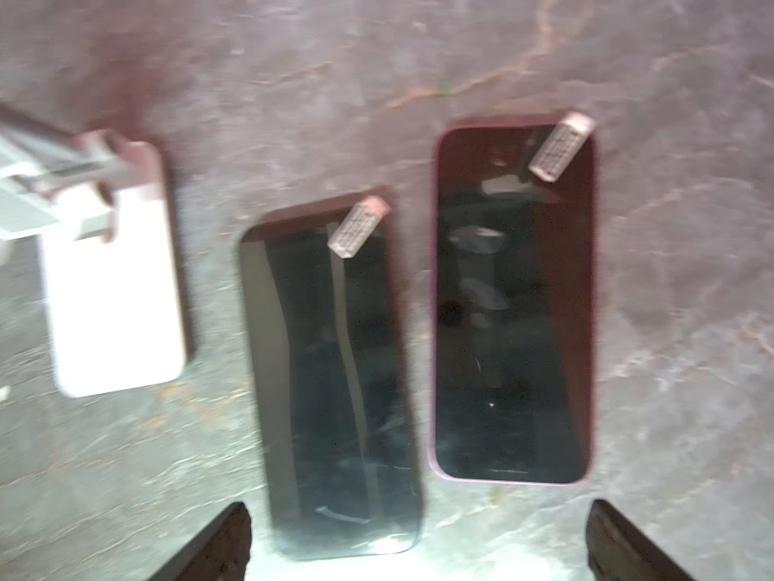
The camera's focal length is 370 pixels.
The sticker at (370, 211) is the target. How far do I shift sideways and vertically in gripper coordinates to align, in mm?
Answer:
Left by 17 mm, up by 52 mm.
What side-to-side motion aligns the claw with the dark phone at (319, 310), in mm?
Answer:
Left by 41 mm.
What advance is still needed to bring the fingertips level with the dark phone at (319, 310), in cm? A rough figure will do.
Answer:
9 cm.
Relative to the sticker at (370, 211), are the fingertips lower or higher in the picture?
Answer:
Lower.
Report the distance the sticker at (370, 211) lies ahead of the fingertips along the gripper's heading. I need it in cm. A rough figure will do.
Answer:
11 cm.
